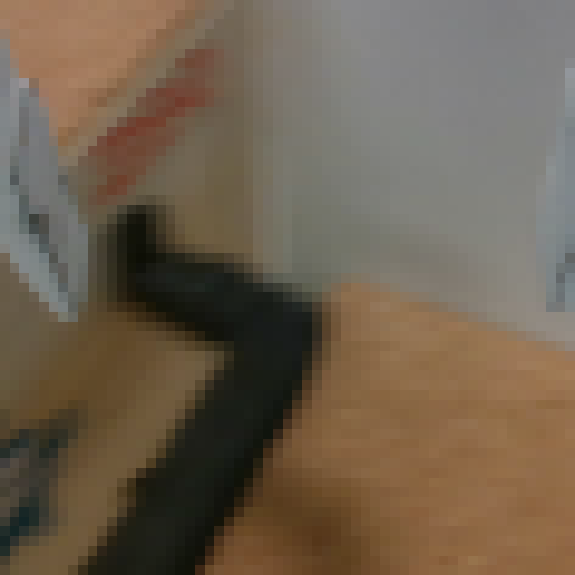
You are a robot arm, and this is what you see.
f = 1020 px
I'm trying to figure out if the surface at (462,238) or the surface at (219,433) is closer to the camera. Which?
surface at (219,433)

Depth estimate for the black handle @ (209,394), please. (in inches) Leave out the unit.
13.1

